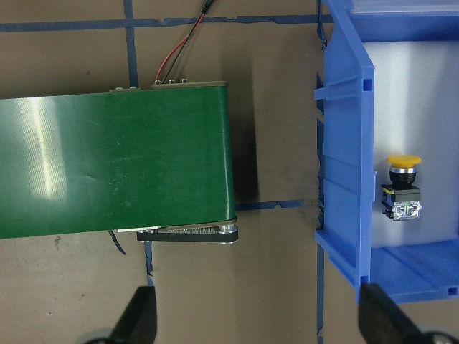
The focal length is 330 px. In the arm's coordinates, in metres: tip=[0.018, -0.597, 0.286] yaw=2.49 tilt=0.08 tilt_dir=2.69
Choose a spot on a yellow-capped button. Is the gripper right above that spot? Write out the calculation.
Yellow-capped button: at (402, 161)
Going straight down, the gripper lands at: (227, 204)
Offset right in the picture ≈ 0.214 m
Offset up in the picture ≈ 0.043 m
Picture right, in the arm's axes = (cos(yaw), sin(yaw)) = (cos(2.49), sin(2.49)) = (-0.795, 0.606)
Picture up, in the arm's axes = (-sin(yaw), cos(yaw)) = (-0.606, -0.795)
Move = offset right × picture right + offset up × picture up = 0.214 × (-0.795, 0.606) + 0.043 × (-0.606, -0.795) = (-0.196, 0.095) m
New position = tip + move = (0.018, -0.597) + (-0.196, 0.095) = (-0.178, -0.502) m
Distance to move = √((-0.196)² + 0.095²) = 0.218 m
Lined up (within 0.02 m)? 0.218 ≥ 0.02, so no
